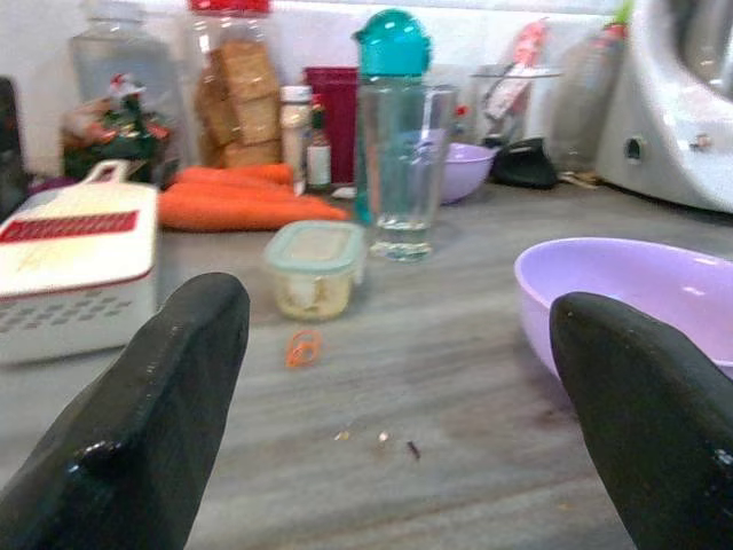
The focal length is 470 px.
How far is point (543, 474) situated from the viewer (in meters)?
0.202

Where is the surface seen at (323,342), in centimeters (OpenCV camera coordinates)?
(-3.0, 4.3, 29.3)

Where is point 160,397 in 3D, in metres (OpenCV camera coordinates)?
(-0.028, 0.016, 0.061)

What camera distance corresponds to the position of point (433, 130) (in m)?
0.379

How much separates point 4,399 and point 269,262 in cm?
15.6

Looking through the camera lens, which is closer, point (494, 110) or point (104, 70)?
point (104, 70)

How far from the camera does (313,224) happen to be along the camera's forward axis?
0.364 meters

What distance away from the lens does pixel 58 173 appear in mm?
527

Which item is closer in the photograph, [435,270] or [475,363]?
[475,363]

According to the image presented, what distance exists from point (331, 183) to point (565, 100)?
0.388m

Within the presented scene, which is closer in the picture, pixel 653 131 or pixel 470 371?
pixel 470 371

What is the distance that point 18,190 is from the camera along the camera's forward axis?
1.151 ft

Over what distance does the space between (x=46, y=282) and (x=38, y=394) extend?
5.9 centimetres

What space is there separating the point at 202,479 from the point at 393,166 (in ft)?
1.115

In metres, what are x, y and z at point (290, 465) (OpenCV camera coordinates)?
(-0.035, 0.084, 0.203)

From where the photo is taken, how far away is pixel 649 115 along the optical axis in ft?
1.823

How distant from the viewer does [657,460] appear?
0.067 m

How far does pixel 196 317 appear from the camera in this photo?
76mm

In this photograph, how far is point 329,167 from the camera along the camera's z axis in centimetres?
60.8

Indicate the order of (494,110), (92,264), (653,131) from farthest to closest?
1. (494,110)
2. (653,131)
3. (92,264)

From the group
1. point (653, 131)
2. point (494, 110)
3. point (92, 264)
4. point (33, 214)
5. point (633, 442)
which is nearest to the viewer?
point (633, 442)

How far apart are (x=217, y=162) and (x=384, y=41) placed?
29.5 centimetres

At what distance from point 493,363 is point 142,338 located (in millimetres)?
235
